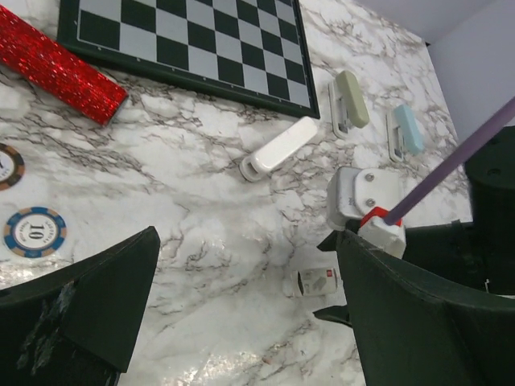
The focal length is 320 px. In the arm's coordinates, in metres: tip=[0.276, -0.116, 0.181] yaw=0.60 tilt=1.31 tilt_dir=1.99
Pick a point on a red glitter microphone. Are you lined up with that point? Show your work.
Red glitter microphone: at (29, 52)
Where the gripper would land if it went straight down: (148, 277)
Offset right in the image ≈ -0.124 m
Offset up in the image ≈ 0.160 m
Image right, in the arm's axes = (cos(yaw), sin(yaw)) = (cos(0.60), sin(0.60)) = (0.825, 0.565)
Image up, in the arm's axes = (-sin(yaw), cos(yaw)) = (-0.565, 0.825)
Move = offset right · image right + offset up · image up = -0.124 · (0.825, 0.565) + 0.160 · (-0.565, 0.825) = (-0.193, 0.062) m
Target = tip + move = (0.276, -0.116) + (-0.193, 0.062) = (0.083, -0.054) m
Distance to move = √((-0.193)² + 0.062²) = 0.203 m
Lined up (within 0.02 m)? 0.203 ≥ 0.02, so no
